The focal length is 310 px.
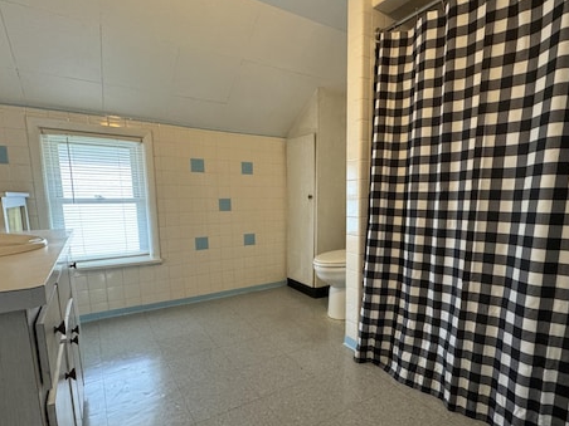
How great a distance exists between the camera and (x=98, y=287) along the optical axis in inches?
103

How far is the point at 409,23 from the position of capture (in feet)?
5.99

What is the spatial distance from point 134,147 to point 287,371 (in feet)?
7.17

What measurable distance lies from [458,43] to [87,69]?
7.37 ft

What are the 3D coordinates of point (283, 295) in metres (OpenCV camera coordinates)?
(0.02, 0.86, 3.07)

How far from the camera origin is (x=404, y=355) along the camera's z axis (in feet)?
4.98

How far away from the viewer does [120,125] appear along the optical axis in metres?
2.70

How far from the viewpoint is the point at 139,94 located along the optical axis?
2.56m

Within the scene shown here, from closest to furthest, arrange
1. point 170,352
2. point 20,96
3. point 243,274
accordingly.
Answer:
point 170,352 → point 20,96 → point 243,274

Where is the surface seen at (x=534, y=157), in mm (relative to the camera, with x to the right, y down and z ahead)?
(916, -198, 1060)

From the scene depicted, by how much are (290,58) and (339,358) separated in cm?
221

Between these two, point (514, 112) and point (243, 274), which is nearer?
point (514, 112)

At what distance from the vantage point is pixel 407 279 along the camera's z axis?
5.05 feet

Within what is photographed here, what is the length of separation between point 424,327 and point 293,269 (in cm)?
189

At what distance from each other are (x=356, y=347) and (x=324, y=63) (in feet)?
7.18

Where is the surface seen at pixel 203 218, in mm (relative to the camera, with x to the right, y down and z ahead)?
(-716, 75, 2986)

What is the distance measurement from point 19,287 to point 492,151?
1.53m

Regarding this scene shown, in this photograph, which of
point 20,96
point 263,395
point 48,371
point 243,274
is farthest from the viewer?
point 243,274

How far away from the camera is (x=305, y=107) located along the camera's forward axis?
3.01 metres

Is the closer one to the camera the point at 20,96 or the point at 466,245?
the point at 466,245

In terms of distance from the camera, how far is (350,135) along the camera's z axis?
6.15 feet

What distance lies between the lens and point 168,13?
84.1 inches

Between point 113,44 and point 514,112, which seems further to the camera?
point 113,44
